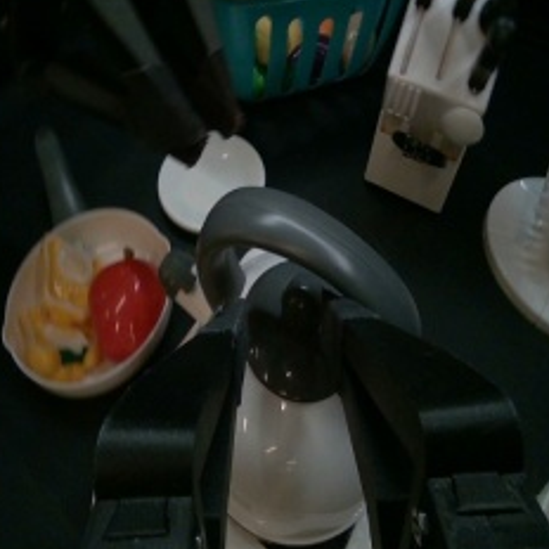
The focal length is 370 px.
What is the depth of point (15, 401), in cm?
27.5
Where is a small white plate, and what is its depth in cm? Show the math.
Location: (188, 195)
Opposite edges: (164, 207), (252, 146)
Span in the image = √((252 − 164)² + (207 − 146)²) = 107 px
Real span ≈ 10.1 cm
Depth = focal length × real span / span in the image = 370 × 10.1 / 107 = 34.9 cm
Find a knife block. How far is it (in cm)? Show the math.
Location: (438, 117)
Opposite edges: (387, 83), (486, 107)
Span in the image = √((486 − 387)² + (107 − 83)²) = 102 px
Real span ≈ 7.0 cm
Depth = focal length × real span / span in the image = 370 × 7.0 / 102 = 25.4 cm
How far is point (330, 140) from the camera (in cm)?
40.5
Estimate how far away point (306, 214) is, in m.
0.137
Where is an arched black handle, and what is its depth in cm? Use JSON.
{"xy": [278, 221], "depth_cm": 13.6}
